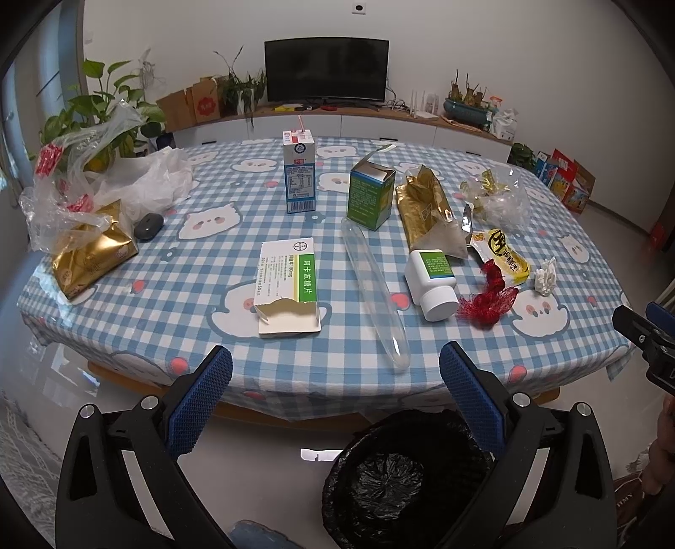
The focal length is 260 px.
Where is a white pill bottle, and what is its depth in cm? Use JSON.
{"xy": [433, 279], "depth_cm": 23.7}
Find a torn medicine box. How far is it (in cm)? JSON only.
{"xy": [289, 285], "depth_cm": 25.1}
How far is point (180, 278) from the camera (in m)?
0.282
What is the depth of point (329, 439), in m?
0.553
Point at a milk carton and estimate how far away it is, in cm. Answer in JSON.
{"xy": [300, 171], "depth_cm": 32.5}
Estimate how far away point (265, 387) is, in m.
0.211
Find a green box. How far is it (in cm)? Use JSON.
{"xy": [370, 197], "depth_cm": 31.3}
